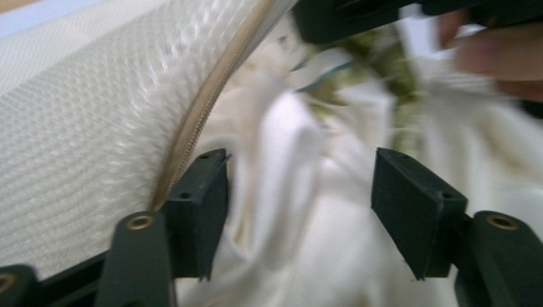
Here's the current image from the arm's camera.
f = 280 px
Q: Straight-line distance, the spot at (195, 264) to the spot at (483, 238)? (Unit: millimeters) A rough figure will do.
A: approximately 65 mm
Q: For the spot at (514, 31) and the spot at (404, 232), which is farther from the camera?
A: the spot at (514, 31)
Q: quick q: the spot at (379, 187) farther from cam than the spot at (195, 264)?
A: yes
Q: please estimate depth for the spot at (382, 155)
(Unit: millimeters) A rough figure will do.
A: approximately 97 mm
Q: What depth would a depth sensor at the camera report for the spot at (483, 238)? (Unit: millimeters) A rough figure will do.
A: approximately 60 mm
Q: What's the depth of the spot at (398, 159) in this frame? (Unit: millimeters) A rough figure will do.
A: approximately 93 mm
